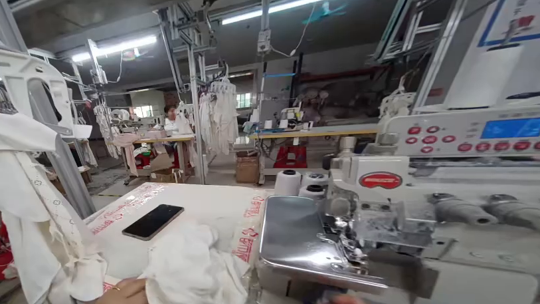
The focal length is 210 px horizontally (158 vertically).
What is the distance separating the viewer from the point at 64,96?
222 mm

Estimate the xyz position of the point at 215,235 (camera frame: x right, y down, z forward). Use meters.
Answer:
(-0.088, 0.206, 0.366)

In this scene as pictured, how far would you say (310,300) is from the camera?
27.7 centimetres

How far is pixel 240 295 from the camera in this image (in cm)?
24.3

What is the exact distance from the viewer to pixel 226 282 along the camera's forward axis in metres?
0.264

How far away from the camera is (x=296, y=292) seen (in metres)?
0.279

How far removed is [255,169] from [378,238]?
2.385 metres

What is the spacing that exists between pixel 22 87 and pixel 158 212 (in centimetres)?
42.3

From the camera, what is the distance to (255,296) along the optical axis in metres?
0.271

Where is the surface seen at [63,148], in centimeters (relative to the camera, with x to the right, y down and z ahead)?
(-60.7, -4.0, 47.3)

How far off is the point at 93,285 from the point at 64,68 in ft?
12.021

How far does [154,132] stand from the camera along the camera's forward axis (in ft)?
7.174

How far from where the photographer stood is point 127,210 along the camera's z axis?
1.517 ft

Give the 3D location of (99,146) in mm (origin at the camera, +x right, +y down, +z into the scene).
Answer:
(-4044, -341, 4207)

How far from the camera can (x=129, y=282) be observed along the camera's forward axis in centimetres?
21.0
